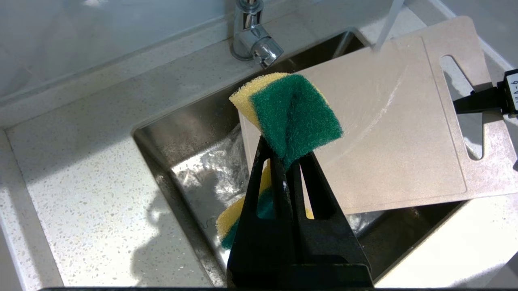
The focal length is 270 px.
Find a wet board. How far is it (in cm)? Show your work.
Pixel: (397, 129)
Opposite edges: (382, 47), (431, 204)
Apparent size = √((431 − 382)² + (204 − 47)²) = 164 px
Physical size ≈ 23.8 cm
Distance from the camera = focal length × physical size ÷ apparent size = 270 × 23.8 ÷ 164 = 39.2 cm
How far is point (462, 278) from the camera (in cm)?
39.6
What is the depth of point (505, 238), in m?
0.430
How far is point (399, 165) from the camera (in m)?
0.366
